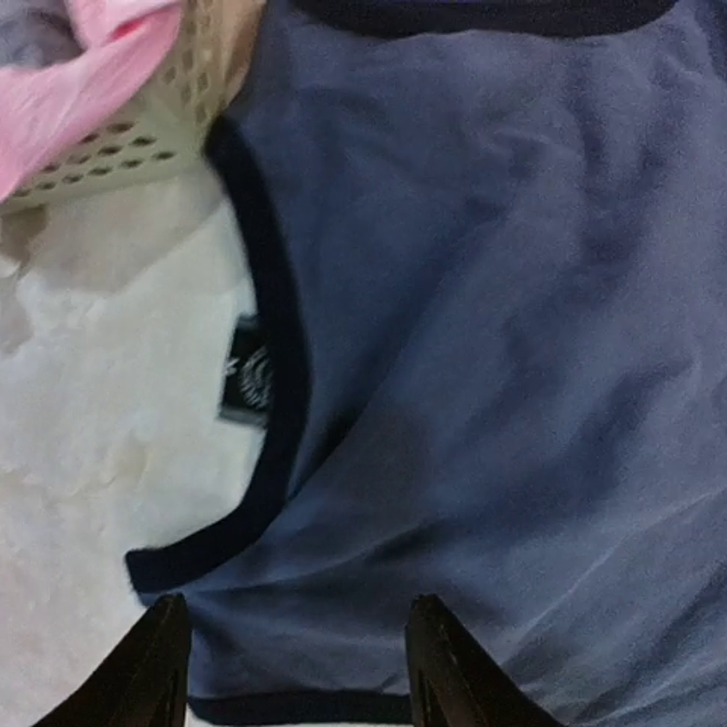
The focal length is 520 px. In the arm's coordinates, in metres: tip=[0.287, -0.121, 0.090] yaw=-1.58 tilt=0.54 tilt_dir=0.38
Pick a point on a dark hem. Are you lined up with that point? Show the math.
Dark hem: at (291, 708)
Spot straight below the gripper: (349, 524)
Error right in the image ≈ -0.022 m
Error up in the image ≈ -0.084 m
Image right, in the arm's axes = (cos(yaw), sin(yaw)) = (cos(-1.58), sin(-1.58)) = (-0.009, -1.000)
Image up, in the arm's axes = (-sin(yaw), cos(yaw)) = (1.000, -0.009)
Move = error right · image right + error up · image up = -0.022 · (-0.009, -1.000) + (-0.084) · (1.000, -0.009) = (-0.084, 0.023) m
Goal = tip + move = (0.287, -0.121) + (-0.084, 0.023) = (0.203, -0.098) m
Distance to move = √((-0.084)² + 0.023²) = 0.087 m
Lined up (within 0.02 m)? 0.087 ≥ 0.02, so no
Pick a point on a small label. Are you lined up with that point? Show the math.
Small label: at (247, 393)
Spot straight below the gripper: (349, 524)
Error right in the image ≈ -0.041 m
Error up in the image ≈ 0.045 m
Image right, in the arm's axes = (cos(yaw), sin(yaw)) = (cos(-1.58), sin(-1.58)) = (-0.009, -1.000)
Image up, in the arm's axes = (-sin(yaw), cos(yaw)) = (1.000, -0.009)
Move = error right · image right + error up · image up = -0.041 · (-0.009, -1.000) + 0.045 · (1.000, -0.009) = (0.045, 0.041) m
Goal = tip + move = (0.287, -0.121) + (0.045, 0.041) = (0.332, -0.080) m
Distance to move = √(0.045² + 0.041²) = 0.061 m
Lined up (within 0.02 m)? 0.061 ≥ 0.02, so no
